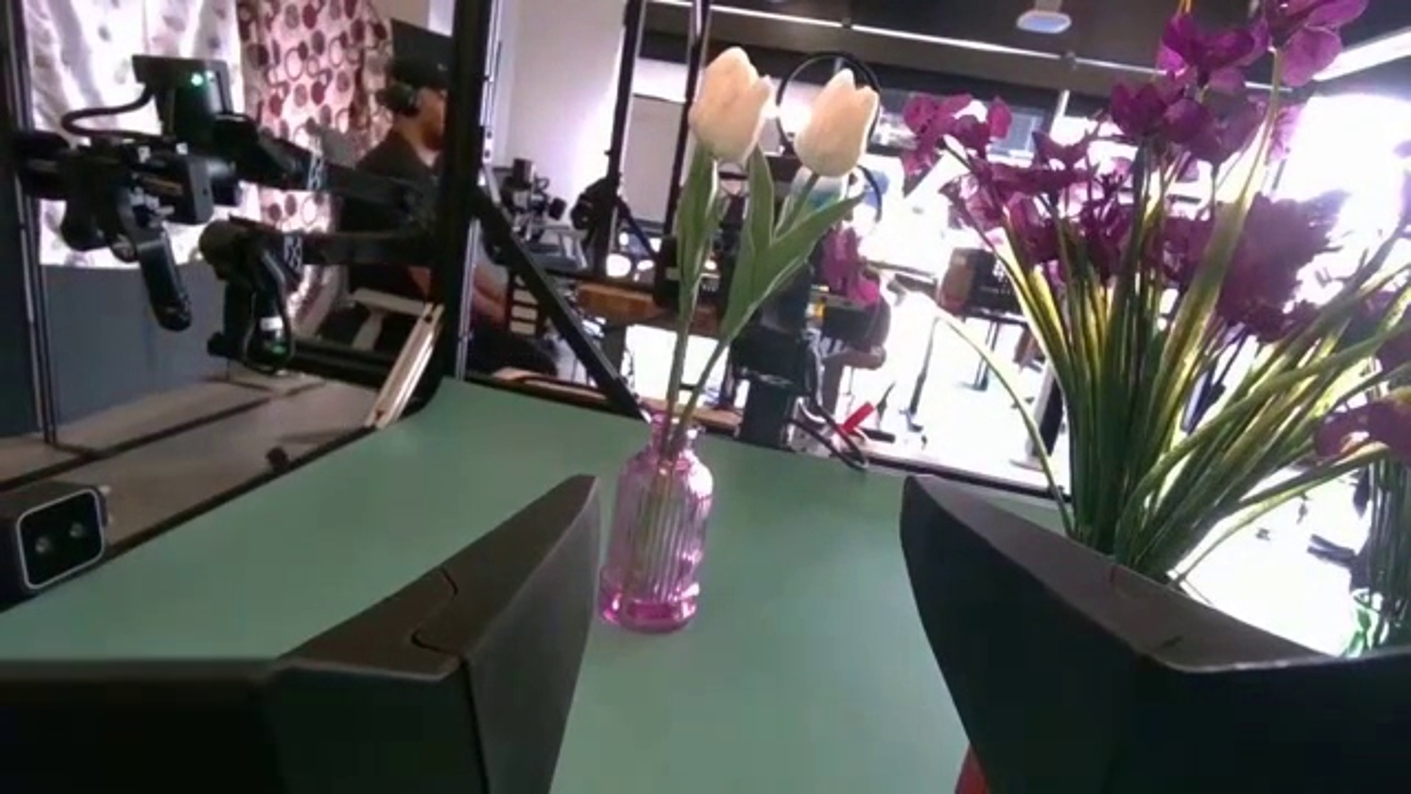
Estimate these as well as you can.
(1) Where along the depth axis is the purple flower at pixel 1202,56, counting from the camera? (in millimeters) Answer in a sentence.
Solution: The distance from the camera to the purple flower at pixel 1202,56 is 230 millimeters.
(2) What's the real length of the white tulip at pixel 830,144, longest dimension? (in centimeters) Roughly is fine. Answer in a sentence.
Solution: Measured end to end, the white tulip at pixel 830,144 is approximately 4 centimeters.
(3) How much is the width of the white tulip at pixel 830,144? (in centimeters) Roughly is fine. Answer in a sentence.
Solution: To fit around the white tulip at pixel 830,144, the fingers should spread 3 centimeters.
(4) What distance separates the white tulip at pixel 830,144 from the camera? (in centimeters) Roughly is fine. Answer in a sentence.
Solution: The white tulip at pixel 830,144 has a depth from the camera of 35 centimeters.
